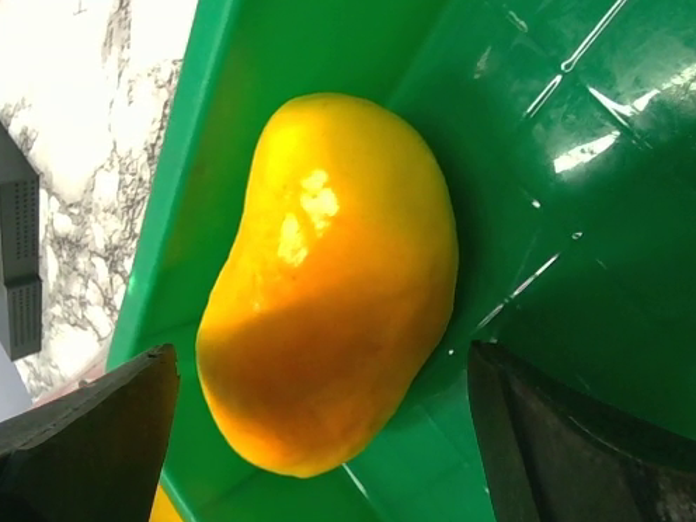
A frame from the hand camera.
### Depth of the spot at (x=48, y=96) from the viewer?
around 316 mm

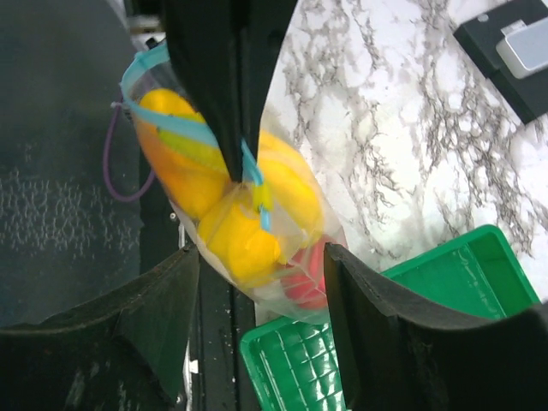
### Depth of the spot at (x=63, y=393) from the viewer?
around 57 mm

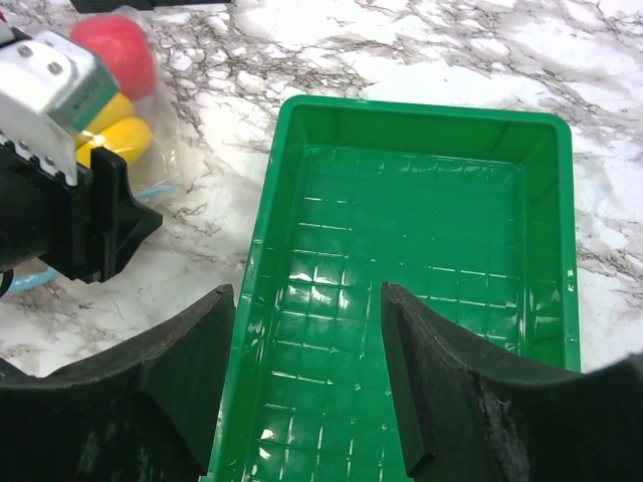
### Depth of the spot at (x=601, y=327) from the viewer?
around 330 mm

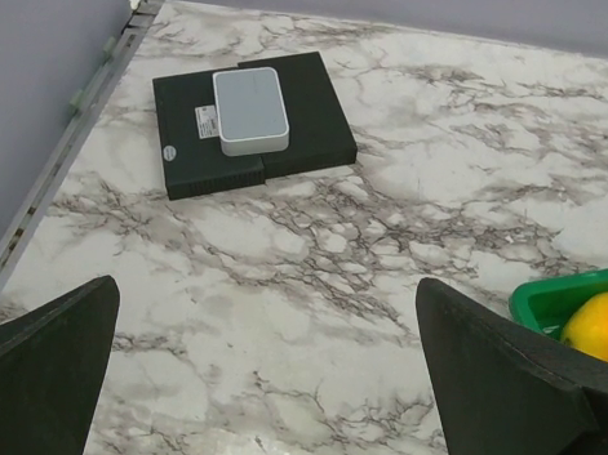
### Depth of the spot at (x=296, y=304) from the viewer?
around 457 mm

